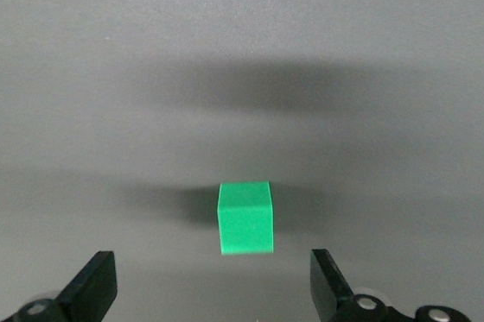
> 57 mm of clearance, enough for the green cube at (245, 206)?
yes
> If you measured the green cube at (245, 206) with a tape, what would you get along its longest side? Use mm.
about 49 mm
